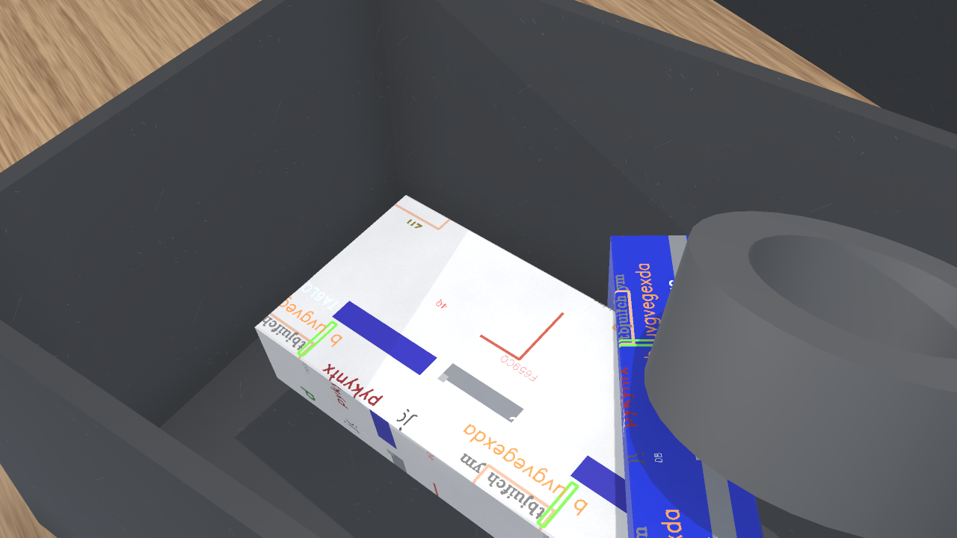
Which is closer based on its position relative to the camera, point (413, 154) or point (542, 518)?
point (542, 518)

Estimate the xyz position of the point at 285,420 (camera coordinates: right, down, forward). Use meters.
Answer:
(-0.093, 0.073, 0.493)

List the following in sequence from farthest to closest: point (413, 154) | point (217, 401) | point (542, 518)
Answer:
point (413, 154), point (217, 401), point (542, 518)

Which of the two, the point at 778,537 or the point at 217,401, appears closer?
the point at 778,537

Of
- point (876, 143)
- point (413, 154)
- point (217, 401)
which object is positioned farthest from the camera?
point (413, 154)

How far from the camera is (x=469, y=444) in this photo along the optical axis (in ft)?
1.178

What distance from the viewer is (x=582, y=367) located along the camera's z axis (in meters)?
0.375

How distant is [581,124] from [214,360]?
0.695ft

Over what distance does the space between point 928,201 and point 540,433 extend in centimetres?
17.0

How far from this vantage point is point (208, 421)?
493 mm

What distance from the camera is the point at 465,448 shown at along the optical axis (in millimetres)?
358

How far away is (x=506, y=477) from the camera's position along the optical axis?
34.9 cm

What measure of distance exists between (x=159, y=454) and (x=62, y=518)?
0.166 meters

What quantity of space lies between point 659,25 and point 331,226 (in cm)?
31.0

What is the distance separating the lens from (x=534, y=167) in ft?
1.653

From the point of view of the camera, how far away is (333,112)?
50.2 cm

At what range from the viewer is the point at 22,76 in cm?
69.4

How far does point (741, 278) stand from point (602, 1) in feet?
1.609

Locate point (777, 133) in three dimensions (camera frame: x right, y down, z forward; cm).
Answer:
(11.8, -5.4, 40.6)

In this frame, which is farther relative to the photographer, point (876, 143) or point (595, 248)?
point (595, 248)

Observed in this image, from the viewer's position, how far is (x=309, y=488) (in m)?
0.467

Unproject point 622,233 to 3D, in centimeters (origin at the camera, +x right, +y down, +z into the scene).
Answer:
(6.9, -1.7, 49.6)

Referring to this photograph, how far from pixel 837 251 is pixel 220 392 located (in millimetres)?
302
